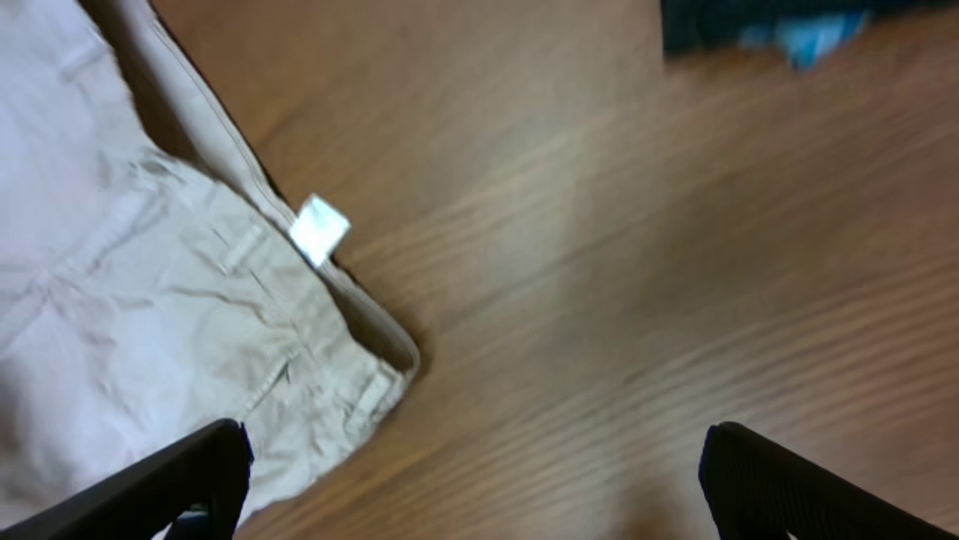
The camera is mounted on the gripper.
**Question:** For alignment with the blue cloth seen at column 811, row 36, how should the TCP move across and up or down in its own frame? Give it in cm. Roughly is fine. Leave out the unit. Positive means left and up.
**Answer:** -17, 8

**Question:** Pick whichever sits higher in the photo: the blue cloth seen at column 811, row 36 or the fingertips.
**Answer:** the blue cloth seen at column 811, row 36

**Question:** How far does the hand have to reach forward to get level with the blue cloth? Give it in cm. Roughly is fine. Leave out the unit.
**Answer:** 21

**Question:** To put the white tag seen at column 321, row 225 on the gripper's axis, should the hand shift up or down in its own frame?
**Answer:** down

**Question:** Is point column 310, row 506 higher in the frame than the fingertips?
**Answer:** no

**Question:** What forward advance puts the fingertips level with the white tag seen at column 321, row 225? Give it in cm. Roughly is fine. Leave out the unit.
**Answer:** 28

